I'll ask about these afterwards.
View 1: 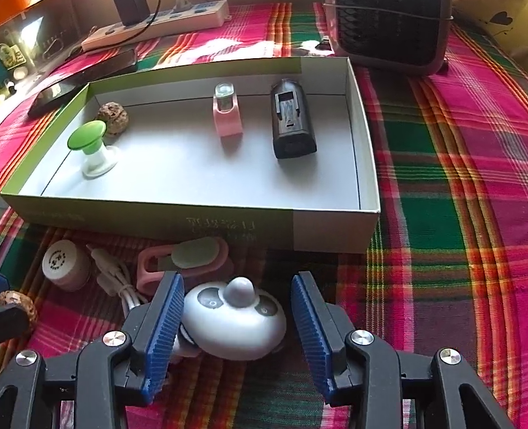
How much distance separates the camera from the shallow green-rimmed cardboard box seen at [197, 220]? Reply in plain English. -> Somewhere near 14.0 centimeters.
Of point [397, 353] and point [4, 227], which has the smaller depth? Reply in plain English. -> Point [397, 353] is in front.
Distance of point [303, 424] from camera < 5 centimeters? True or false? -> false
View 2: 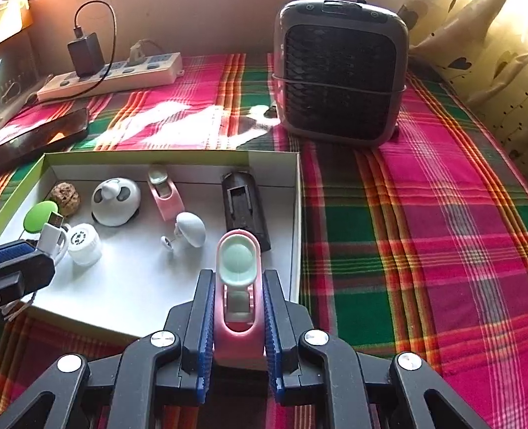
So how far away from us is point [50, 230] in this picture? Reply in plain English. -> It's roughly 12.9 centimeters from the lens.
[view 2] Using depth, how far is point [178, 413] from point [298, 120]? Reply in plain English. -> It comes to 24.9 centimeters.
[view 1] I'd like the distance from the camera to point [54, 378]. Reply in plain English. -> 5.8 centimeters.
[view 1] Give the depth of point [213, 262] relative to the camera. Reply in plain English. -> The camera is 13.3 centimeters from point [213, 262].
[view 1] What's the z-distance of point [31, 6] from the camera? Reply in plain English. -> The depth is 34.5 centimeters.
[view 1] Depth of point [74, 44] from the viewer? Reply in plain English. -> 50.3 centimeters or so.
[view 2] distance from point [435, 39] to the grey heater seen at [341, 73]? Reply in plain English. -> It comes to 29.0 centimeters.
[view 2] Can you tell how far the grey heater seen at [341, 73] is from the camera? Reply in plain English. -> That's 23.0 centimeters.
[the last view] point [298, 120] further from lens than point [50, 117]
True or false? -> false
